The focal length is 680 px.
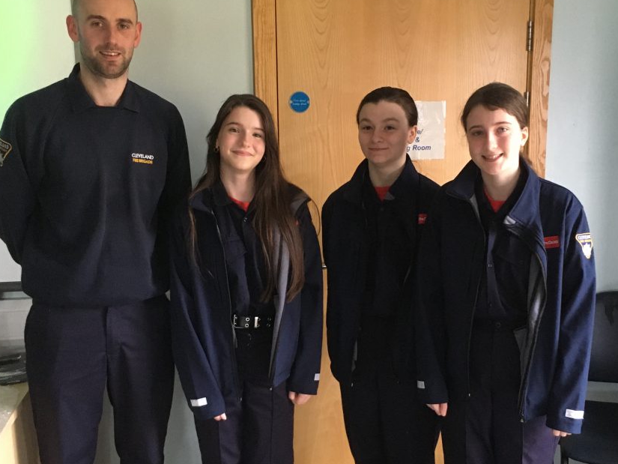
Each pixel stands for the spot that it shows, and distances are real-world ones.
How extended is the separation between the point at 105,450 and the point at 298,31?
1.61 metres

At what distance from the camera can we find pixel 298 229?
1.94 m

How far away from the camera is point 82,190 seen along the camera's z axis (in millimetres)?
1893

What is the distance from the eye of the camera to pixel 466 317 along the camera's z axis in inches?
69.9

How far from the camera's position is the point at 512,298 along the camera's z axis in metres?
1.75

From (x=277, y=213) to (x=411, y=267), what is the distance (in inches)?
15.9

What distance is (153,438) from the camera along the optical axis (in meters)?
2.05

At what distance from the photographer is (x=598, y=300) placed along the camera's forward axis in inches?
101

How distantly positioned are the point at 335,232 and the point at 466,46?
3.09 ft

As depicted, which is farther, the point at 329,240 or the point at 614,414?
the point at 614,414

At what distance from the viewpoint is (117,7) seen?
1.91m

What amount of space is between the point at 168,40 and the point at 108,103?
0.44m

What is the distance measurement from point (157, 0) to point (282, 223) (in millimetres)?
912

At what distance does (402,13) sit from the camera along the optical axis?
7.84 feet

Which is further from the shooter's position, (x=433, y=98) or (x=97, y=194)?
(x=433, y=98)

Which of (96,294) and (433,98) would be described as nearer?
(96,294)

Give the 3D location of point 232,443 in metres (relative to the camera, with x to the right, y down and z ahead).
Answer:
(-0.22, 0.61, 1.98)

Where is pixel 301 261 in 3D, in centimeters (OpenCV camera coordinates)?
(-2, 8, 192)

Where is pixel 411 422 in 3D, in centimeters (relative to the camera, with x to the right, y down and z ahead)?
(30, 55, 194)

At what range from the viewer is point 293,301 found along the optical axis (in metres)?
1.93

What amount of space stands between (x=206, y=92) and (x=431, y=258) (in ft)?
3.26
